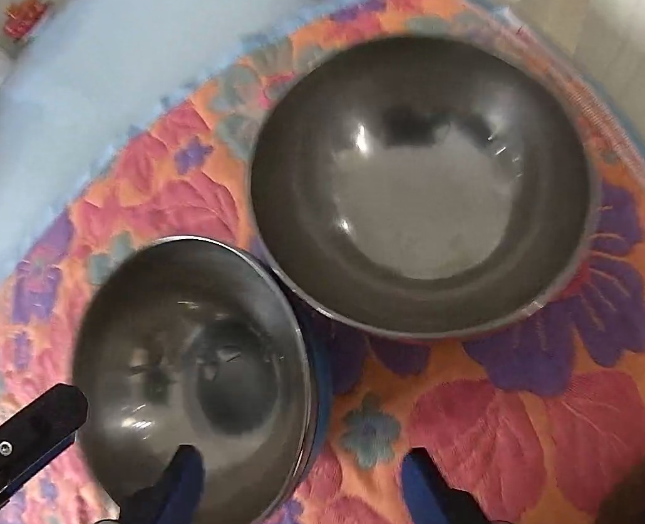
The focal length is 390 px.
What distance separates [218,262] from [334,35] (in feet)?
0.594

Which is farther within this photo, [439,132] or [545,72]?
[545,72]

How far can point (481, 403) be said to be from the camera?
0.480 ft

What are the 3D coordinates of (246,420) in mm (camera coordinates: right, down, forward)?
(-32, 66, 151)

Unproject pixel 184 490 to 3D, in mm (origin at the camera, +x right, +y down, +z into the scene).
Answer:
(-37, 59, 85)

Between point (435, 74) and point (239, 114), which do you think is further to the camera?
point (239, 114)

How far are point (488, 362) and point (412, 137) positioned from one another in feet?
0.320

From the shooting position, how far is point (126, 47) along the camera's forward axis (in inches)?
13.09

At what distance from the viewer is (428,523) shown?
0.262 ft

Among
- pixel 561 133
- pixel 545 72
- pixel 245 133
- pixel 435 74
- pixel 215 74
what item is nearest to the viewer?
pixel 561 133

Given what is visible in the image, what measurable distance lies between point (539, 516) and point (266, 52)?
12.11 inches

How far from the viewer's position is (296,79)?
0.466 ft

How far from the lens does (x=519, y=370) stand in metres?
0.145

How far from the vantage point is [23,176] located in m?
0.345

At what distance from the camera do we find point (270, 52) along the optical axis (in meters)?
0.238

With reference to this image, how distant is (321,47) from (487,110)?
0.140 metres

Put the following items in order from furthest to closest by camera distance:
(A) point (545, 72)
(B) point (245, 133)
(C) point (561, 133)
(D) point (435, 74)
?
(B) point (245, 133) → (A) point (545, 72) → (D) point (435, 74) → (C) point (561, 133)

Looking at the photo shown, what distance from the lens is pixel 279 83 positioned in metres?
0.225

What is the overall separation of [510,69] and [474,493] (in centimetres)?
17.0

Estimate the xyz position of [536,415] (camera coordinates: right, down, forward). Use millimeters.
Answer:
(93, 59, 137)

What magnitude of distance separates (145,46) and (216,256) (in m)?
0.316

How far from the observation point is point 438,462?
14.4 centimetres
